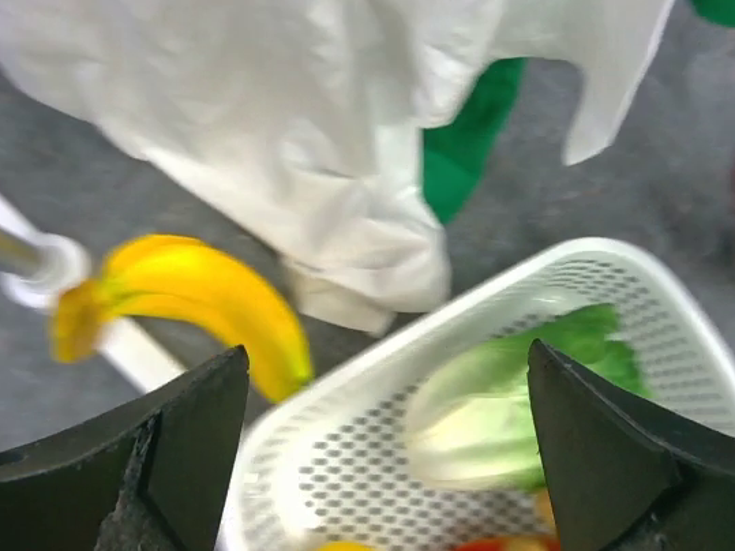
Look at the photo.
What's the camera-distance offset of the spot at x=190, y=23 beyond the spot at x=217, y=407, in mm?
The distance from the camera to the spot at x=190, y=23 exceeds that to the spot at x=217, y=407 by 164 millimetres.
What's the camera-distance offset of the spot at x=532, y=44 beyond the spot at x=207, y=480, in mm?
The distance from the camera to the spot at x=532, y=44 exceeds that to the spot at x=207, y=480 by 155 millimetres.
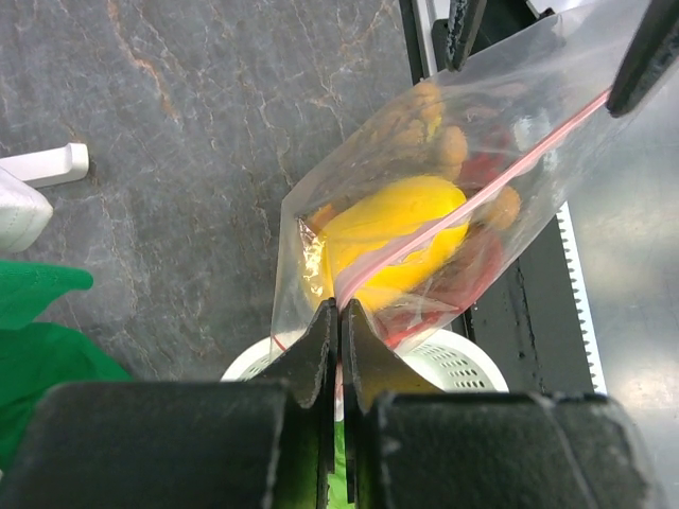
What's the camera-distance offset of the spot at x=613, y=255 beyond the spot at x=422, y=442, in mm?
The distance from the camera to the spot at x=613, y=255 exceeds that to the spot at x=422, y=442 by 413 millimetres.
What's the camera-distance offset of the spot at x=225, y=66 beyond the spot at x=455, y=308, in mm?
The distance from the camera to the spot at x=225, y=66 exceeds that to the spot at x=455, y=308 by 271 millimetres.
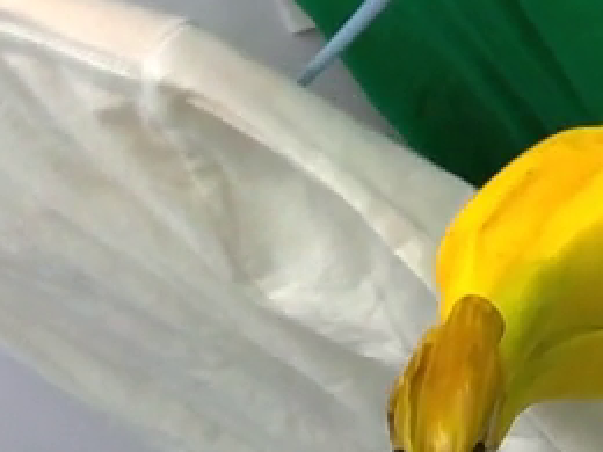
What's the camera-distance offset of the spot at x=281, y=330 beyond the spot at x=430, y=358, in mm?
The distance from the camera to the spot at x=281, y=330 exceeds that to the spot at x=430, y=358 by 180 millimetres.
